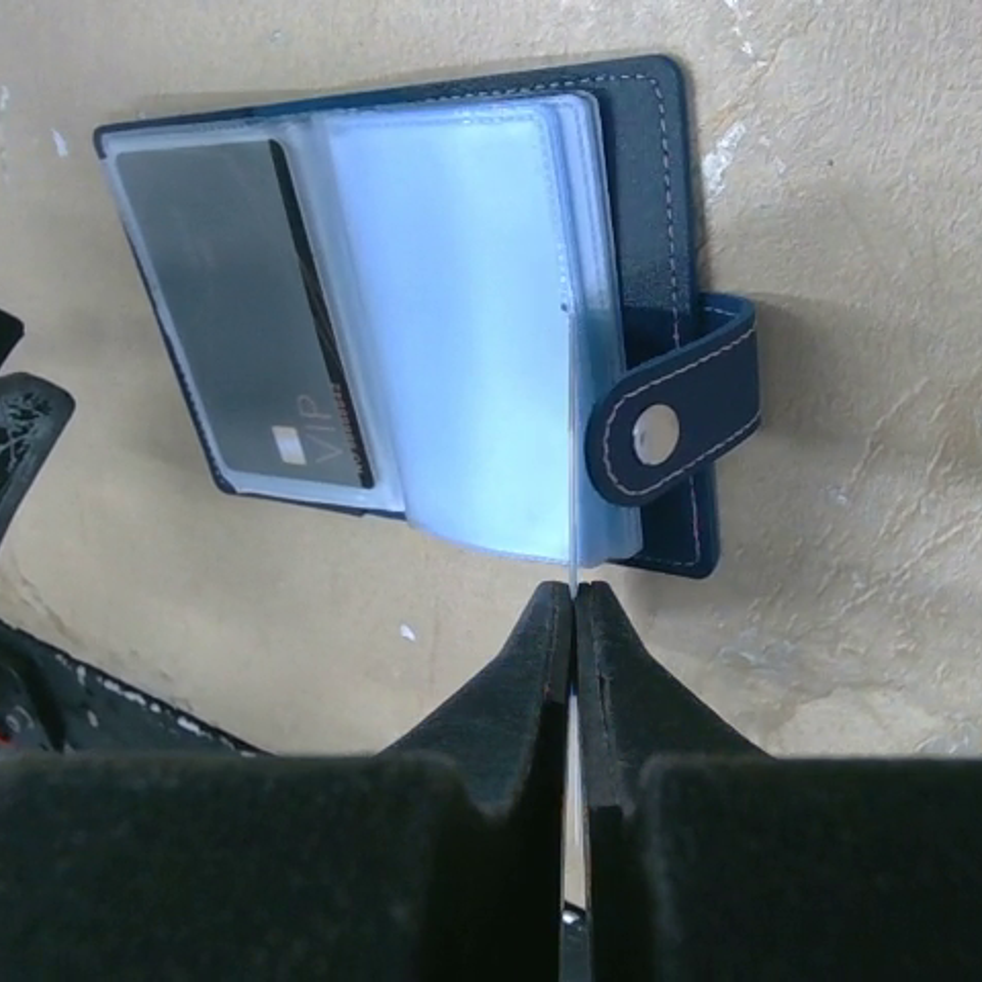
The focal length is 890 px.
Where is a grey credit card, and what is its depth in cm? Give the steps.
Position in the image: (232, 275)
Endpoints: (196, 145), (286, 475)
Size in pixels = √((286 - 196)² + (475 - 145)²) = 342 px
Actual size ≈ 8.5 cm
Depth = focal length × actual size / size in pixels = 890 × 8.5 / 342 = 22.1 cm
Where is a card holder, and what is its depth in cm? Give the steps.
Position in the image: (485, 373)
Endpoints: (407, 89), (464, 544)
Size in pixels = √((464 - 407)² + (544 - 89)²) = 459 px
Actual size ≈ 9.8 cm
Depth = focal length × actual size / size in pixels = 890 × 9.8 / 459 = 19.0 cm
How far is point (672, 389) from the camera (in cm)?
14.1
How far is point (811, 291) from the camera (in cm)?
15.5
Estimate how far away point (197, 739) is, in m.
0.377
